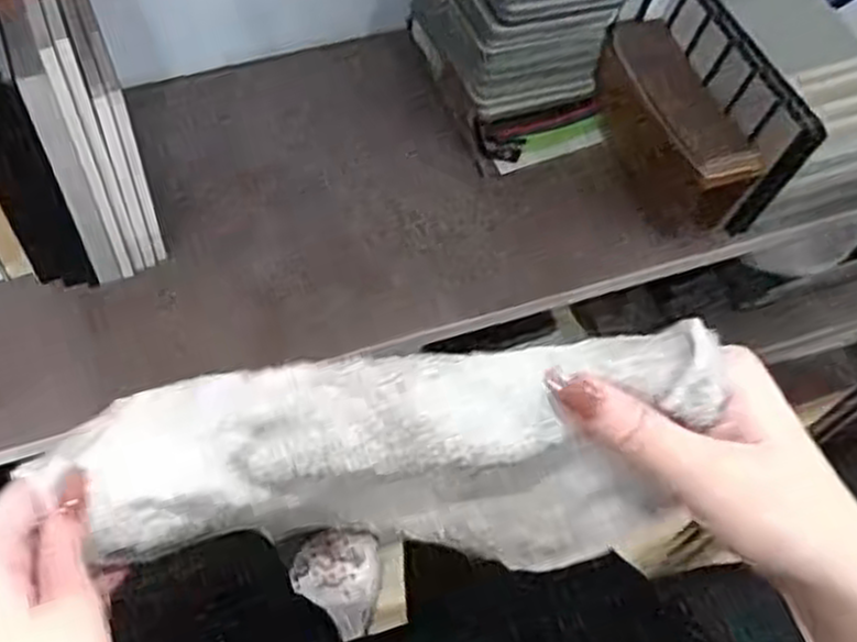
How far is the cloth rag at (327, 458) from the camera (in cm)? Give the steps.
Opposite edges: (19, 476), (724, 400)
True size ≈ 29.2 cm
Size in the image = √((724 − 19)² + (476 − 400)²) = 709 px
Focal length ≈ 870 px
Depth = focal length × true size / size in the image = 870 × 29.2 / 709 = 35.8 cm
